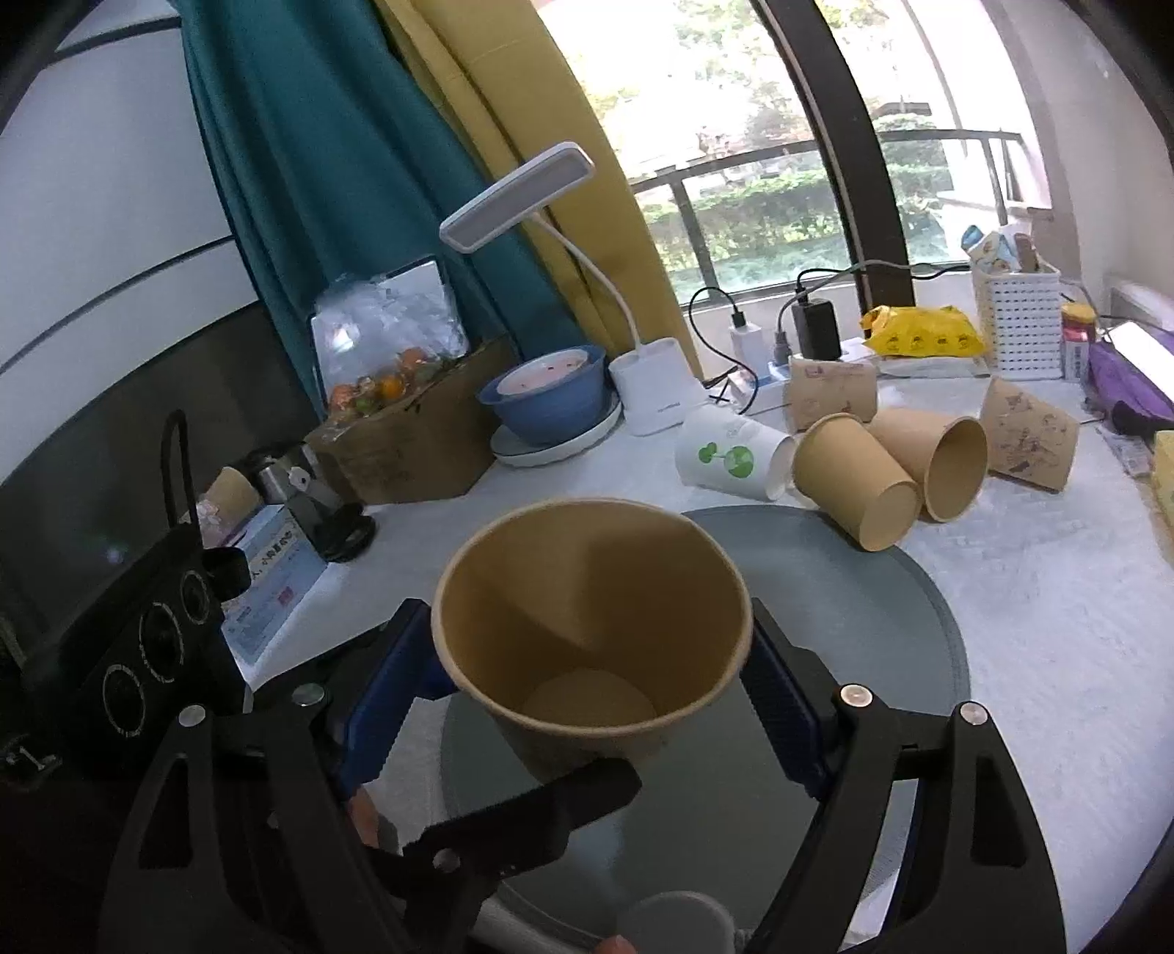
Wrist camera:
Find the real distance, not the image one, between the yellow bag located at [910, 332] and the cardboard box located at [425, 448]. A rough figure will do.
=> 56 centimetres
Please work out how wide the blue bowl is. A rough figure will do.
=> 13 centimetres
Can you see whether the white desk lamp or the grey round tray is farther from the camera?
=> the white desk lamp
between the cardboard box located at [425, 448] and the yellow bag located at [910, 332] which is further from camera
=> the cardboard box
